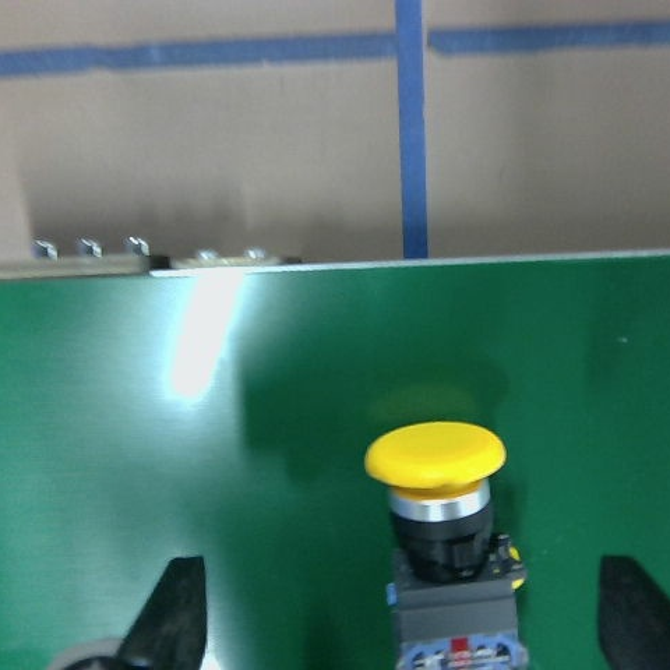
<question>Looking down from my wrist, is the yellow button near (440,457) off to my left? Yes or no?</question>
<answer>no</answer>
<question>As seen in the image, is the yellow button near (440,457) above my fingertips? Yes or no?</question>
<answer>yes</answer>
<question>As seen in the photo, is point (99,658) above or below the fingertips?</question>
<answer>below</answer>
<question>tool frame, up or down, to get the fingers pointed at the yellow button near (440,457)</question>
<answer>up</answer>
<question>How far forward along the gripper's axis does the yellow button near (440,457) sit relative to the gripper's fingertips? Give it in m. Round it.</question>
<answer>0.02</answer>
